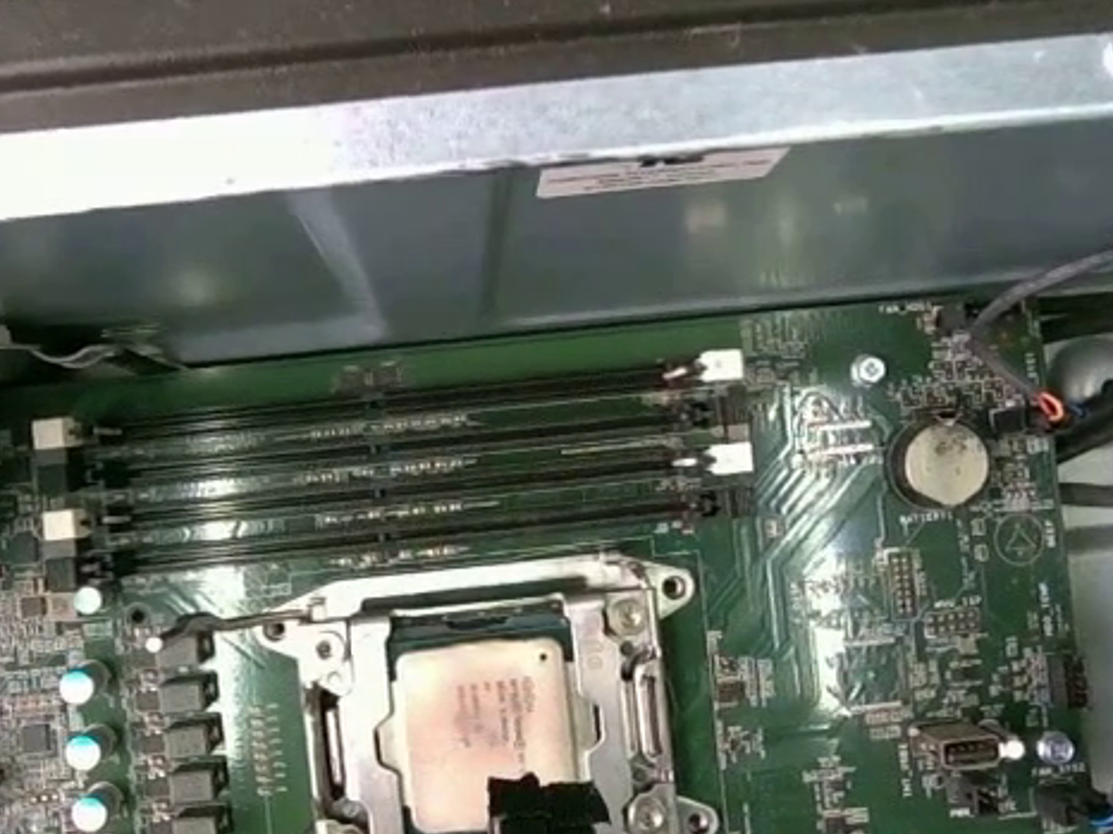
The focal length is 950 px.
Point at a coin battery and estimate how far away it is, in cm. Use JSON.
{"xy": [932, 460], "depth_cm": 22.0}
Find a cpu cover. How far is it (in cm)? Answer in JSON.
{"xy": [347, 720], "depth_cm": 21.5}
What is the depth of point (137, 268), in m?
0.150
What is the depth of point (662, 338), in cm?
22.3
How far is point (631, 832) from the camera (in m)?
0.216
